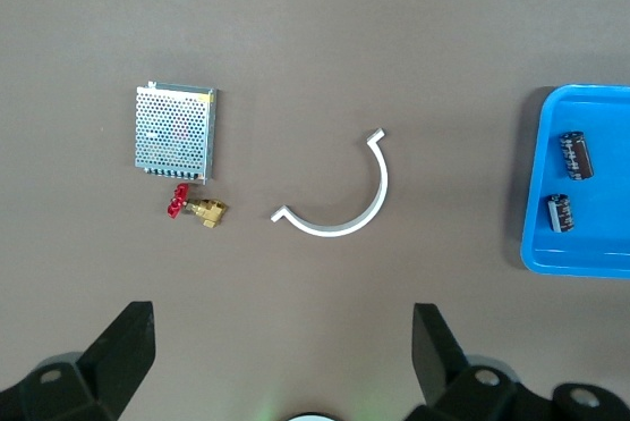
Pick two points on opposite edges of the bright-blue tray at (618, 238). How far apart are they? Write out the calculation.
True size ≈ 26.4 cm
Edge pixels: (594, 276), (601, 86)
Size in pixels = √((601 - 594)² + (276 - 86)²) = 190 px
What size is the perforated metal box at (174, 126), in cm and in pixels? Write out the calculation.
True size ≈ 12.4 cm
Edge pixels: (171, 176), (177, 86)
Size in pixels = √((177 - 171)² + (176 - 86)²) = 90 px
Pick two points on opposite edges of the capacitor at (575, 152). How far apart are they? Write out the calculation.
True size ≈ 6.6 cm
Edge pixels: (570, 132), (582, 179)
Size in pixels = √((582 - 570)² + (179 - 132)²) = 49 px
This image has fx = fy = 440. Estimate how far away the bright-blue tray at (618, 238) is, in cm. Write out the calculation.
Depth = focal length · true size / size in pixels = 440 · 26.4 / 190 = 61.1 cm
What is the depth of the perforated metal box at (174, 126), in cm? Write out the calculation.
Depth = focal length · true size / size in pixels = 440 · 12.4 / 90 = 60.6 cm
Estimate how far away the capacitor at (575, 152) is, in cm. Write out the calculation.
Depth = focal length · true size / size in pixels = 440 · 6.6 / 49 = 59.3 cm
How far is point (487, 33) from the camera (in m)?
0.581
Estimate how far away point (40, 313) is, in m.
0.699
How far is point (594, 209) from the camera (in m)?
0.621
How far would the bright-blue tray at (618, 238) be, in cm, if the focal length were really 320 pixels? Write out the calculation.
Depth = focal length · true size / size in pixels = 320 · 26.4 / 190 = 44.5 cm
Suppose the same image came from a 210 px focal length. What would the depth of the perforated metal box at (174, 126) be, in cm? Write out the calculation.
Depth = focal length · true size / size in pixels = 210 · 12.4 / 90 = 28.9 cm
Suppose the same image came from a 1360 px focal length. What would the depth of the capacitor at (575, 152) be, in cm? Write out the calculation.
Depth = focal length · true size / size in pixels = 1360 · 6.6 / 49 = 183.2 cm
